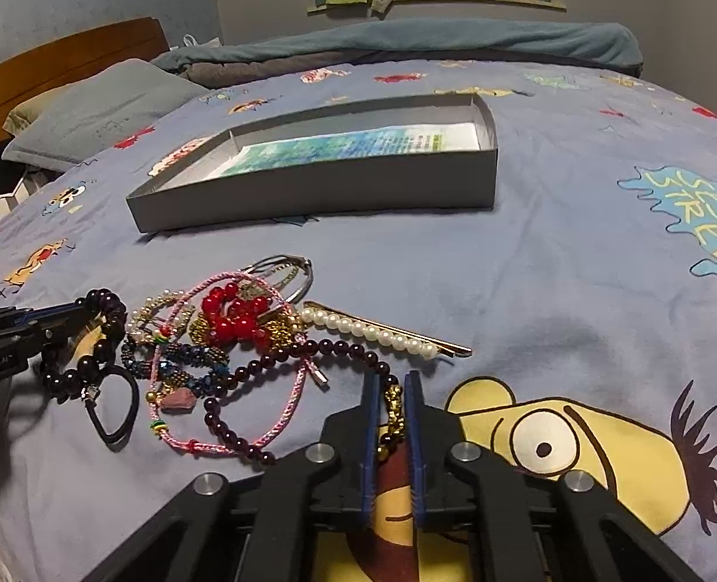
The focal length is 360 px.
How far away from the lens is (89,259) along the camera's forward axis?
0.27 metres

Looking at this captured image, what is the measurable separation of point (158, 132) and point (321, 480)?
0.88 metres

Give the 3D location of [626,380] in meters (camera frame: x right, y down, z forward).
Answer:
(0.093, 0.031, 0.097)

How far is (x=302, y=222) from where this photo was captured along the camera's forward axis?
0.22 metres

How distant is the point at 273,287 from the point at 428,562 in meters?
0.13

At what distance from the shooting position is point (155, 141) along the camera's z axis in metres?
0.62

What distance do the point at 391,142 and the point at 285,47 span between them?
107.3 centimetres

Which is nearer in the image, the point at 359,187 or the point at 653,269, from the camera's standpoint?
the point at 653,269

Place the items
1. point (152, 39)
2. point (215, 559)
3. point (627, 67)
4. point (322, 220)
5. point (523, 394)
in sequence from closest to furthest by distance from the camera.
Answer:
point (215, 559), point (523, 394), point (322, 220), point (627, 67), point (152, 39)

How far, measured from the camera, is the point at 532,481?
0.213 feet

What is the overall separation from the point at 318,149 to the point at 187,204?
0.16 metres

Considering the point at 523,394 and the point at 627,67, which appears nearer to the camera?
the point at 523,394

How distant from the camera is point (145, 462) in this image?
115 mm

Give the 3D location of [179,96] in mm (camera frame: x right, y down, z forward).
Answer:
(-632, -668, 1002)

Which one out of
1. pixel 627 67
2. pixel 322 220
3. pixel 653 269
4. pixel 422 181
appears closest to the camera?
pixel 653 269

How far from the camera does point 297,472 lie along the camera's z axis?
6.8 centimetres

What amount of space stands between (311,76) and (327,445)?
1029 mm

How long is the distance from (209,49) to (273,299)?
1.48 meters

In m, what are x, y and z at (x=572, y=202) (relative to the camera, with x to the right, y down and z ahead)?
(0.131, -0.056, 0.189)

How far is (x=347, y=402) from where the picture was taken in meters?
0.12

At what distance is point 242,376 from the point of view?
13.2 cm

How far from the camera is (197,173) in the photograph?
0.35 meters

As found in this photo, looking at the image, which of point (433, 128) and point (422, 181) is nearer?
point (422, 181)
